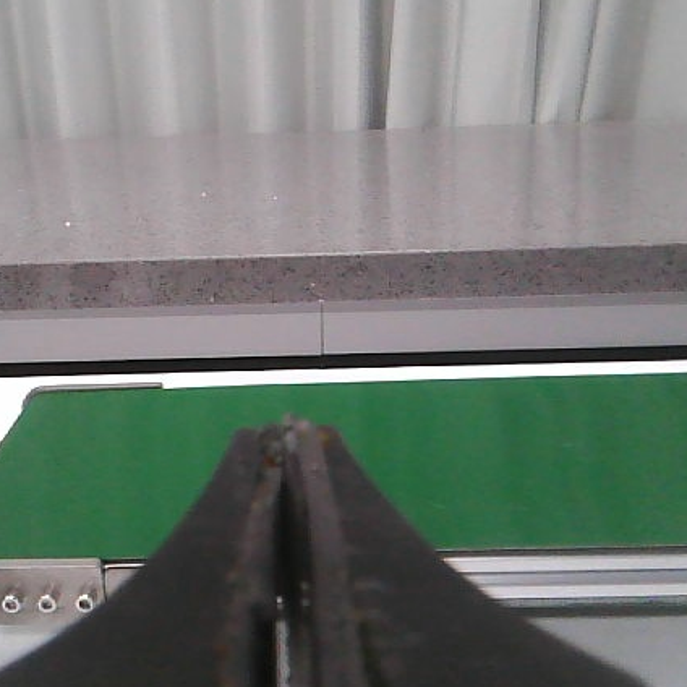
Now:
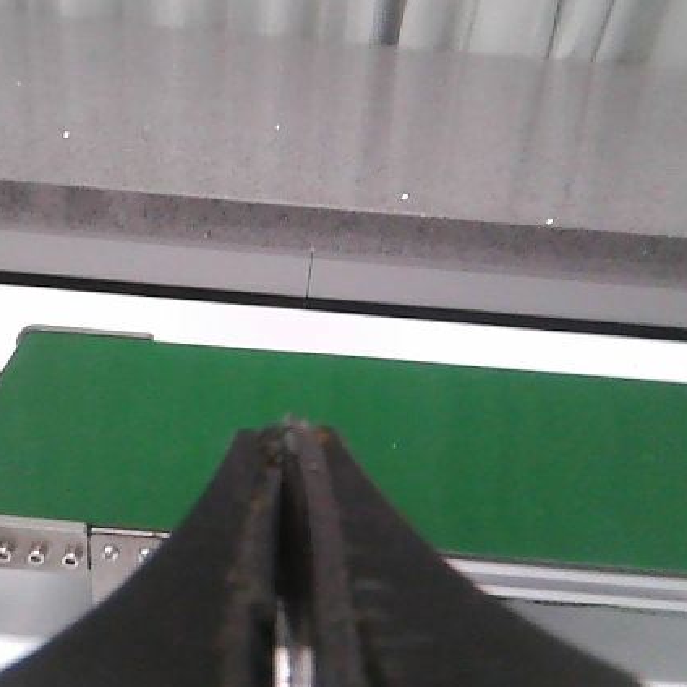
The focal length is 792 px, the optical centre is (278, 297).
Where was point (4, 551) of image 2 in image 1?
[11, 600]
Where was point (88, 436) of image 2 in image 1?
[99, 480]
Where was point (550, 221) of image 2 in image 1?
[558, 243]
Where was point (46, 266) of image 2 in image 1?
[54, 351]
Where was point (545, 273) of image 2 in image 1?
[563, 298]
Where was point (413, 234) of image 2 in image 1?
[422, 272]
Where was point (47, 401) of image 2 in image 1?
[55, 452]
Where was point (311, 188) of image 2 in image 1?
[313, 241]
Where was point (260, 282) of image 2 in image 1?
[272, 343]
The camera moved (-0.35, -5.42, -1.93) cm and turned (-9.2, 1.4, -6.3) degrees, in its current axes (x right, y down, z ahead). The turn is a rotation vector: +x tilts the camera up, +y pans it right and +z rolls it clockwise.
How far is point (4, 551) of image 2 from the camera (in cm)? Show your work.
Match in image 1: (11, 600)
Lens distortion: small
Without the rotation = (11, 600) rotated by (9.2, -1.4, 6.3) degrees = (-22, 433)
Disparity in y = 433 - 551 = -118 px
Pixels from centre = 433 - 297 = 136 px
Depth = (focal length * move down - pixels from centre * move ahead) / disparity = (792 * (-5.42) - 136 * (-1.93)) / (-118) = (-4292.64 - (-262.48)) / (-118) = -4030.16 / (-118) = 34.2 cm
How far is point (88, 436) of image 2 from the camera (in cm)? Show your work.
Match in image 1: (99, 480)
Lens distortion: small
Without the rotation = (99, 480) rotated by (9.2, -1.4, 6.3) degrees = (71, 329)
Disparity in y = 329 - 436 = -107 px
Pixels from centre = 329 - 297 = 32 px
Depth = (focal length * move down - pixels from centre * move ahead) / disparity = (792 * (-5.42) - 32 * (-1.93)) / (-107) = (-4292.64 - (-61.76)) / (-107) = -4230.88 / (-107) = 39.5 cm
